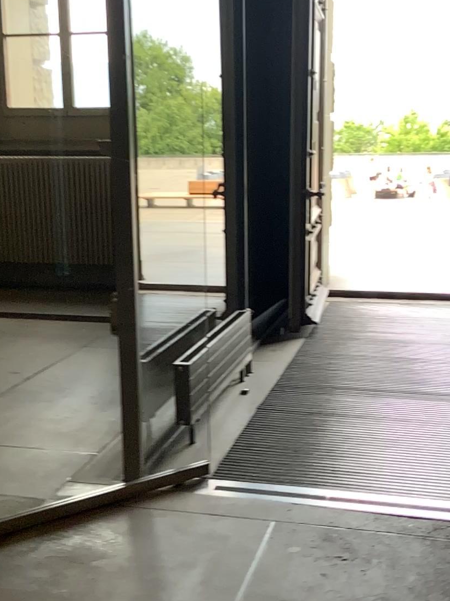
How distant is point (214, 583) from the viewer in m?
2.73

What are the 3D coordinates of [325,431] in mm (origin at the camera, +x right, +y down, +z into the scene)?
(470, 609, 4069)

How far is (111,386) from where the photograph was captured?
4707 mm

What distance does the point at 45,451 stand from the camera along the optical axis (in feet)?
12.6

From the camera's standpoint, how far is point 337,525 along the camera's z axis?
3.12 m

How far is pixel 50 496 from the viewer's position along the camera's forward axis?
3.41 metres

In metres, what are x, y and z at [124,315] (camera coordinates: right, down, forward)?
(-0.39, 0.06, 3.39)

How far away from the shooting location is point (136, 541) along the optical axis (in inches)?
119

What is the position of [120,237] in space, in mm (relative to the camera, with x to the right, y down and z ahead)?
(-402, -240, 3345)

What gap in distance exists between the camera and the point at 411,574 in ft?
9.09

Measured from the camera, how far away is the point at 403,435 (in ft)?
13.1

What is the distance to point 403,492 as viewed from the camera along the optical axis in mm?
3377
